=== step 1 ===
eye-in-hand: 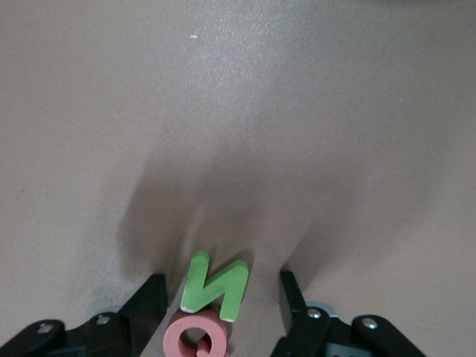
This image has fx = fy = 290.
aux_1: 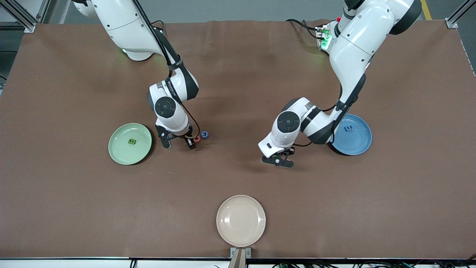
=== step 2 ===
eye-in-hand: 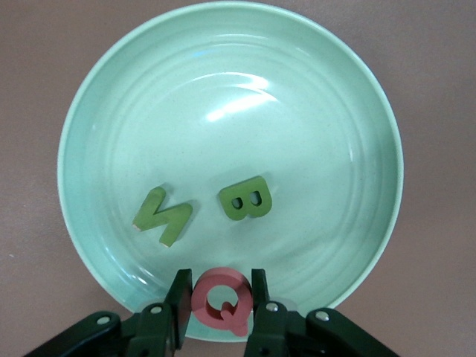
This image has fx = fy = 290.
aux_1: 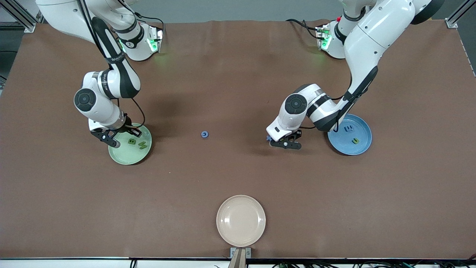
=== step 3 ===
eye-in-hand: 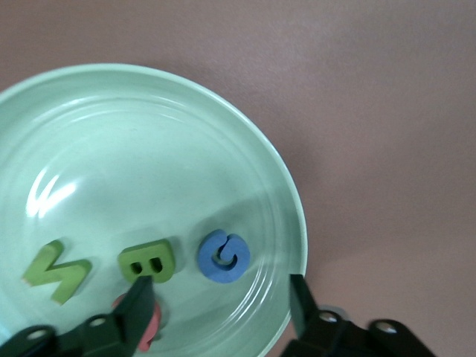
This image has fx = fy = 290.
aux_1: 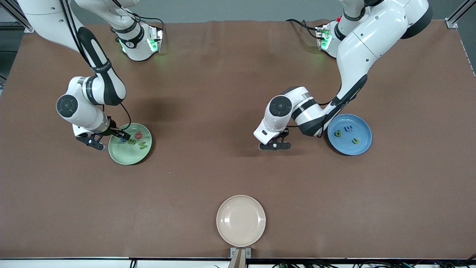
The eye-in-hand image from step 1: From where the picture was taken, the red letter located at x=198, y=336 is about sixteen centimetres away.
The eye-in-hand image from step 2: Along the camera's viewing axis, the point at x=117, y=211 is eighteen centimetres out.
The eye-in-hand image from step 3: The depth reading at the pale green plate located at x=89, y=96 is fifteen centimetres.
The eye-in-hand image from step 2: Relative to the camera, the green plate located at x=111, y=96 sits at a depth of seventeen centimetres.
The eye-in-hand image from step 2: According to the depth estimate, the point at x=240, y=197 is eighteen centimetres from the camera.
